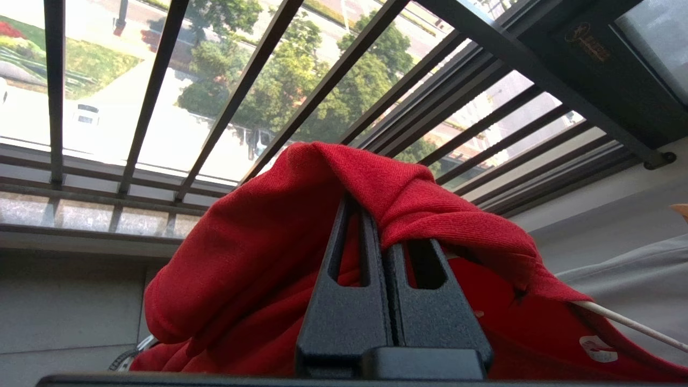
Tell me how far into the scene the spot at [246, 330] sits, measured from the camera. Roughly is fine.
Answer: approx. 16cm
